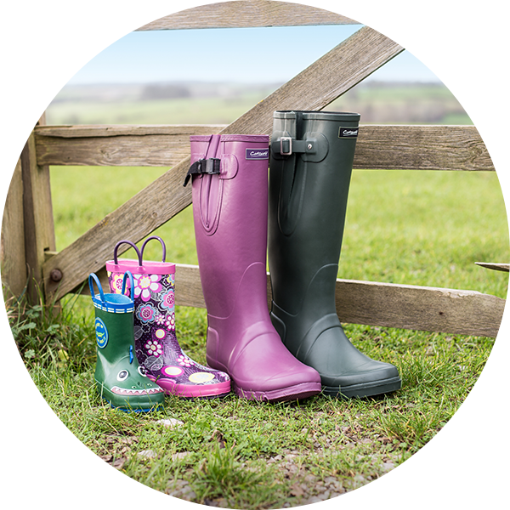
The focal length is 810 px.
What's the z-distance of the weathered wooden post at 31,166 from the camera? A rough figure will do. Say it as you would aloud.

one hundred thirty-seven centimetres

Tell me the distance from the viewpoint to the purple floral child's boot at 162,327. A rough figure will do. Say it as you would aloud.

one hundred twenty centimetres

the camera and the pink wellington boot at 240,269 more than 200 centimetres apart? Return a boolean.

false

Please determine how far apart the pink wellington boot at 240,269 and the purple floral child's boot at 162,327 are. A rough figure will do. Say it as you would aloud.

fifteen centimetres

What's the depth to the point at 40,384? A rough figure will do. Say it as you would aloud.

one hundred twenty-one centimetres

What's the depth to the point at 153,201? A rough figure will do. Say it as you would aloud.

one hundred thirty-one centimetres

